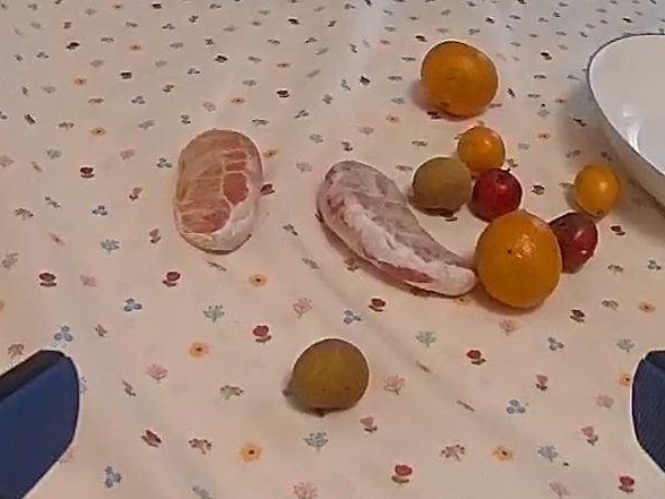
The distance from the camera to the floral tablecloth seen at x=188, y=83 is 0.46 meters.
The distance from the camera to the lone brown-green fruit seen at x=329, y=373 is 0.29 meters.
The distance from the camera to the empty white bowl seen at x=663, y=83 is 0.51 meters.
